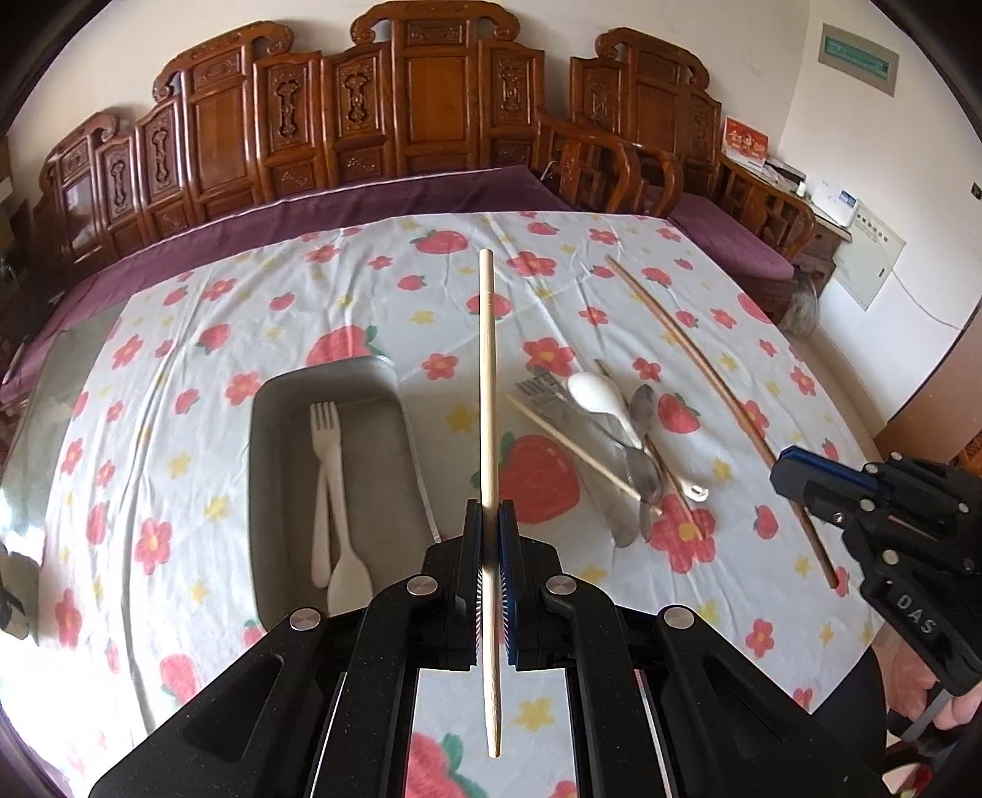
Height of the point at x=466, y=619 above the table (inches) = 7.2
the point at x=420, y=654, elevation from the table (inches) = 7.3
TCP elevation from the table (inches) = 5.6
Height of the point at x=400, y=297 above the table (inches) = 0.0
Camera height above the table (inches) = 10.5
